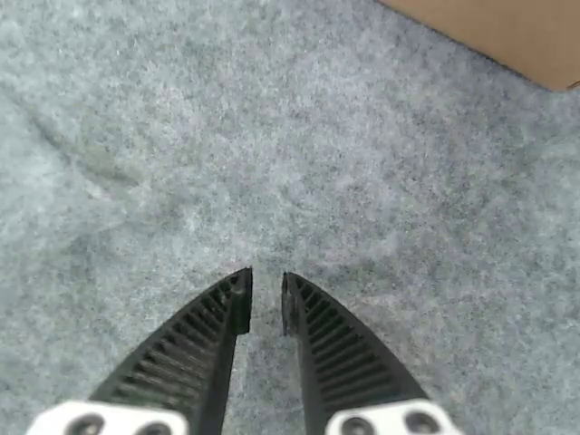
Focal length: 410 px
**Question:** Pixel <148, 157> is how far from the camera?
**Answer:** 145 millimetres.

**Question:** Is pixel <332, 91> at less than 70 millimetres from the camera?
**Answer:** Nope.

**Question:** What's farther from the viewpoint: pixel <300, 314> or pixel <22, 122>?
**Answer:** Pixel <22, 122>, it's more distant.

